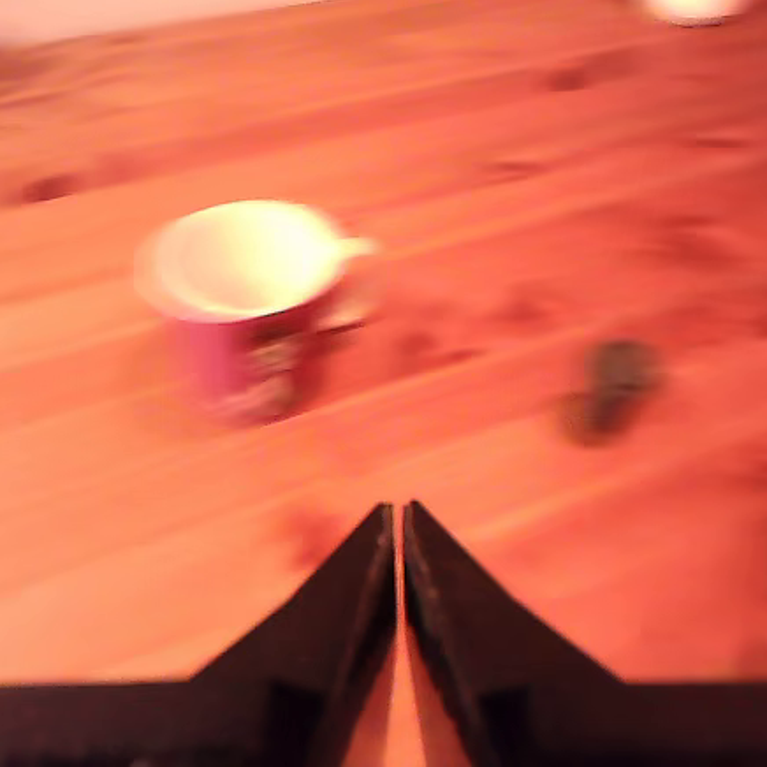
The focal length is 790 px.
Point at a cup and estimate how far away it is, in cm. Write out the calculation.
Position in the image: (243, 275)
Opposite edges: (182, 344), (361, 239)
Span in the image = √((361 - 182)² + (344 - 239)²) = 208 px
Real span ≈ 10.2 cm
Distance from the camera = focal length × real span / span in the image = 790 × 10.2 / 208 = 38.7 cm
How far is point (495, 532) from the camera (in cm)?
36.1
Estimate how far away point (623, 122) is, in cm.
60.6
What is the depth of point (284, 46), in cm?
67.7
